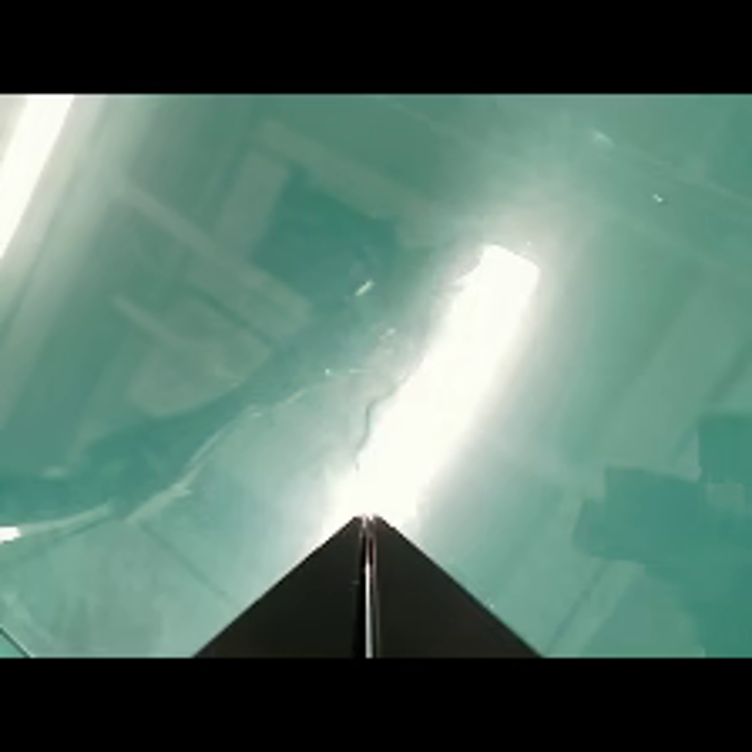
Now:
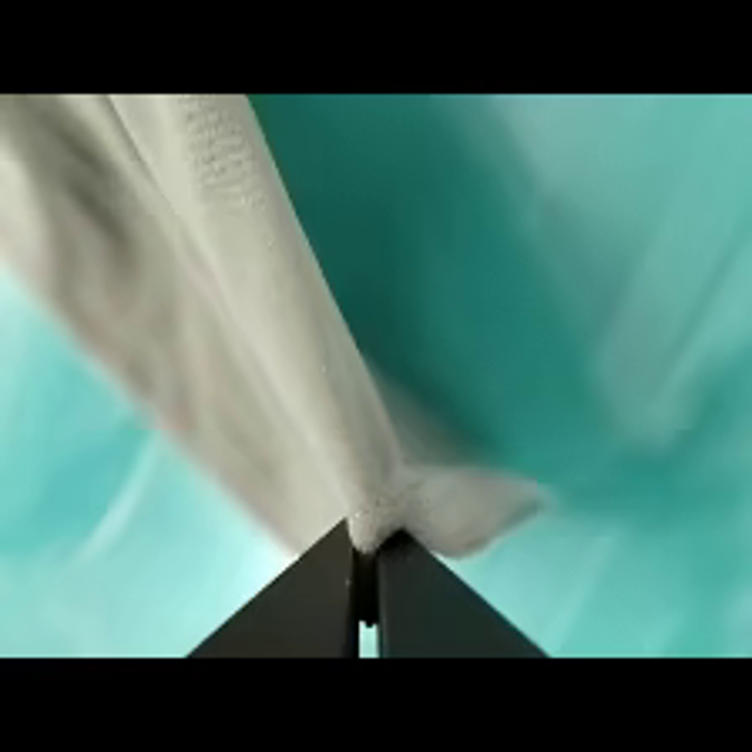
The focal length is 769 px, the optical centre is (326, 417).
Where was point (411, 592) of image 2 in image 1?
on the gripper
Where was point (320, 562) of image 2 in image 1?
on the gripper
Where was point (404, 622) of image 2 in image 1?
on the gripper
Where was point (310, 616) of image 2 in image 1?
on the gripper
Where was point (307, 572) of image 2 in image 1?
on the gripper
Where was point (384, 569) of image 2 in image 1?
on the gripper
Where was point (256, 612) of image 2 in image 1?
on the gripper
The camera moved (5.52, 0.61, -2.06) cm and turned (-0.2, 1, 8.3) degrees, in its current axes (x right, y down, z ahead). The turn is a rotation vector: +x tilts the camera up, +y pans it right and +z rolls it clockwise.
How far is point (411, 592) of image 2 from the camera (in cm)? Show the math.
Same point in image 1: it moves with the camera, so can't triangulate
Depth by eye ≈ 12.5 cm
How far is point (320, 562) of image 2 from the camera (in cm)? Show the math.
Same point in image 1: it moves with the camera, so can't triangulate
Depth by eye ≈ 13.8 cm
